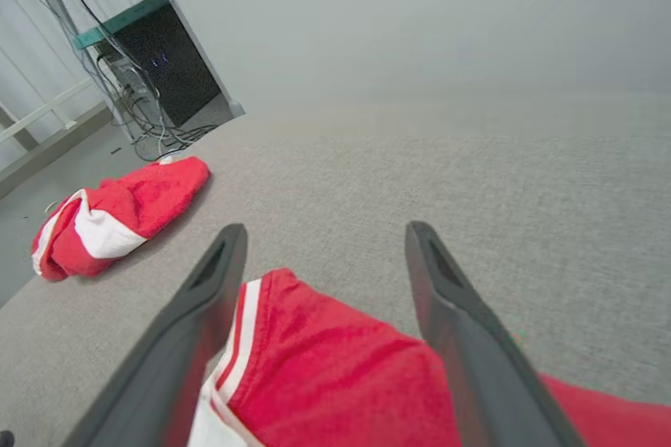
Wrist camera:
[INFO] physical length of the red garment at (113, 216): 19.7 centimeters.
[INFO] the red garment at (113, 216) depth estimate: 34.2 centimeters.
